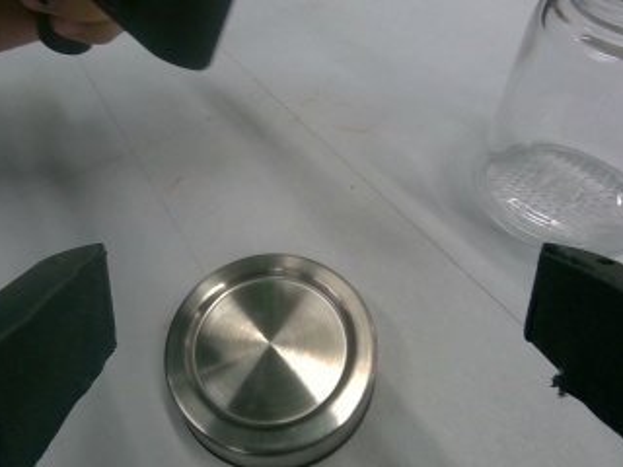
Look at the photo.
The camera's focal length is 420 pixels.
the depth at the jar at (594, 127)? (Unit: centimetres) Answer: 16.2 cm from the camera.
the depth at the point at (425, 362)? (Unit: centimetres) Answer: Estimated at 15.6 cm.
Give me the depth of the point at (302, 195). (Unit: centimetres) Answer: About 21.0 cm from the camera.
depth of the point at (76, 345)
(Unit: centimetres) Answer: About 7.0 cm.
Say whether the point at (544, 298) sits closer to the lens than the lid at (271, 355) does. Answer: yes
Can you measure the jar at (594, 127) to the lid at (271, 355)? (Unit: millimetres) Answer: About 143 mm.
